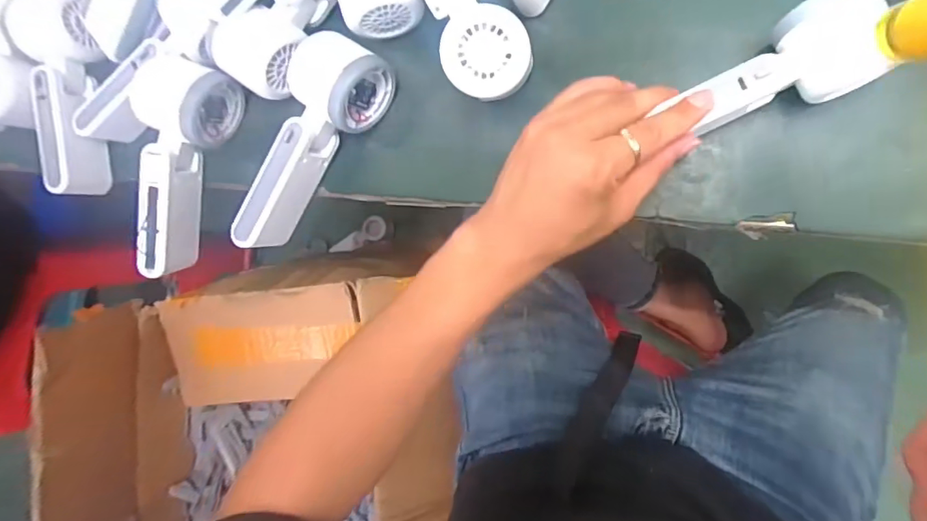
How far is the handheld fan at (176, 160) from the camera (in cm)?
39.5
